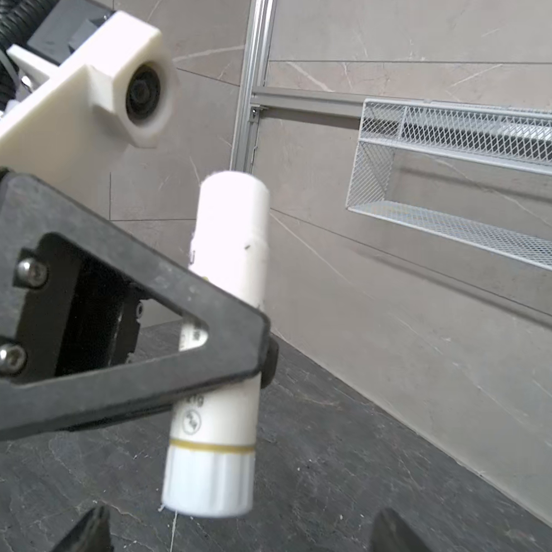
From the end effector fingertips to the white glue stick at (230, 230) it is 7.4cm.
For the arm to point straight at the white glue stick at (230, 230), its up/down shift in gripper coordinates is 5.7cm up.
